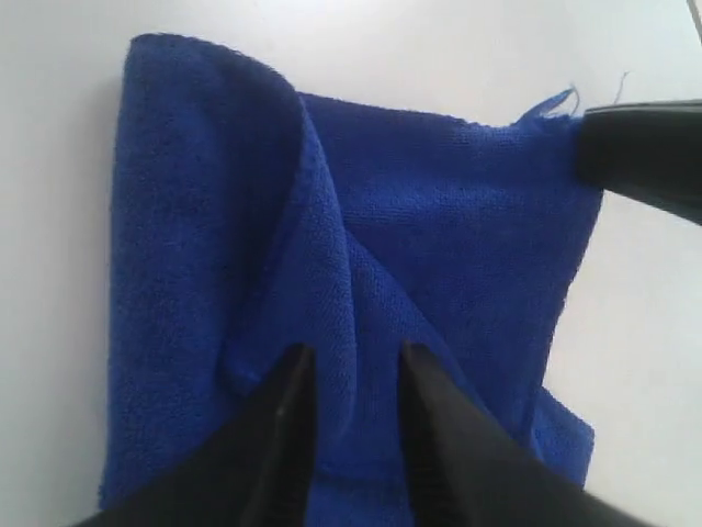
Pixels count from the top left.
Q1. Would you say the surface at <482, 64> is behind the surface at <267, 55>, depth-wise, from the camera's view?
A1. yes

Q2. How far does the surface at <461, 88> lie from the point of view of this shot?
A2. roughly 277 mm

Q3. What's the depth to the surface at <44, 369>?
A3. roughly 152 mm

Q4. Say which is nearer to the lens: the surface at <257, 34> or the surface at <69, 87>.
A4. the surface at <69, 87>

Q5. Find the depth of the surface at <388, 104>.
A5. roughly 248 mm

